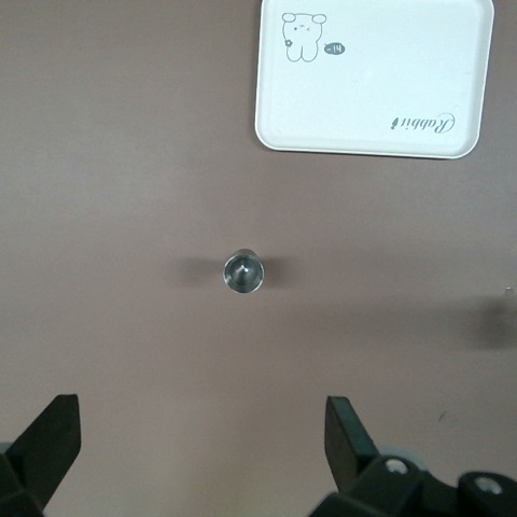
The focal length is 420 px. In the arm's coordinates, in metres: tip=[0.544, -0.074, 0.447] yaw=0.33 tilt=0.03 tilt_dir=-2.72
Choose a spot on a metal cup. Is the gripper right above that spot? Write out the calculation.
Metal cup: at (242, 271)
Going straight down, the gripper lands at: (230, 287)
Gap right in the picture ≈ 0.015 m
Gap up in the picture ≈ 0.020 m
Picture right, in the arm's axes = (cos(yaw), sin(yaw)) = (cos(0.33), sin(0.33)) = (0.946, 0.324)
Picture up, in the arm's axes = (-sin(yaw), cos(yaw)) = (-0.324, 0.946)
Move = gap right × picture right + gap up × picture up = 0.015 × (0.946, 0.324) + 0.020 × (-0.324, 0.946) = (0.008, 0.024) m
New position = tip + move = (0.544, -0.074) + (0.008, 0.024) = (0.552, -0.050) m
Distance to move = √(0.008² + 0.024²) = 0.025 m
Lined up (within 0.02 m)? 0.025 ≥ 0.02, so no
